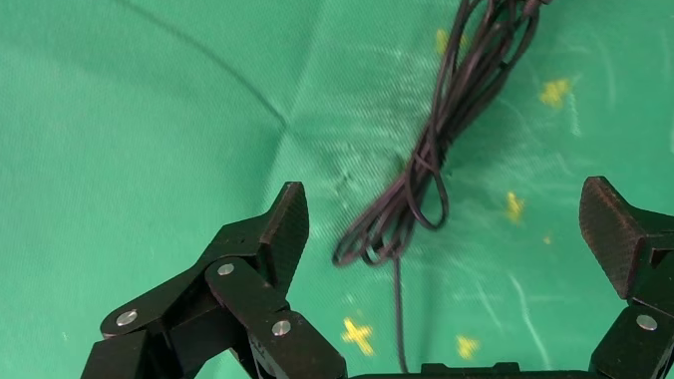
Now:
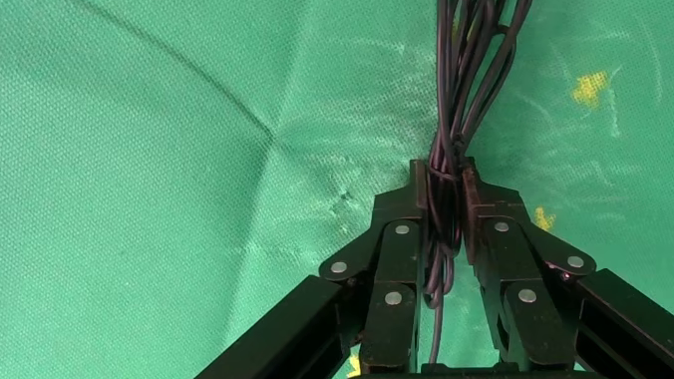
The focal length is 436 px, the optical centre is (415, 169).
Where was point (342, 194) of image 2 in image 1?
[344, 176]
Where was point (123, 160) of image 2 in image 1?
[156, 141]
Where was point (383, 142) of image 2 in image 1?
[381, 132]
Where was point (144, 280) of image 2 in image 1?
[167, 248]
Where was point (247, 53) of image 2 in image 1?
[269, 53]
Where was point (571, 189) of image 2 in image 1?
[539, 178]
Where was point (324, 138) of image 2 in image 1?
[331, 127]
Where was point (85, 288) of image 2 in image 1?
[115, 254]
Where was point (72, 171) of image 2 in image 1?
[111, 149]
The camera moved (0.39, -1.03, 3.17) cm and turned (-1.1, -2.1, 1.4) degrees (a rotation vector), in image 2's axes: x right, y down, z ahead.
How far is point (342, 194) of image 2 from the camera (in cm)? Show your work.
In image 1: (344, 176)
Lens distortion: small
With the camera's turn undone = (344, 176) rotated by (1.1, 2.1, -1.4) degrees = (360, 169)
Shift in y = 169 - 194 = -25 px
Pixels from centre = 169 - 169 = 0 px
Depth = (focal length * move down - pixels from centre * move ahead) / shift = (436 * (-1.03) - 0 * 3.17) / (-25) = (-449.08 - 0) / (-25) = -449.08 / (-25) = 18.0 cm
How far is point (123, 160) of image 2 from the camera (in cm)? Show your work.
In image 1: (156, 141)
Lens distortion: small
With the camera's turn undone = (156, 141) rotated by (1.1, 2.1, -1.4) degrees = (176, 139)
Shift in x = 176 - 123 = 53 px
Pixels from centre = 176 - 415 = -239 px
Depth = (focal length * move right - pixels from centre * move ahead) / shift = (436 * 0.39 - (-239) * 3.17) / 53 = (170.04 - (-757.63)) / 53 = 927.67 / 53 = 17.5 cm
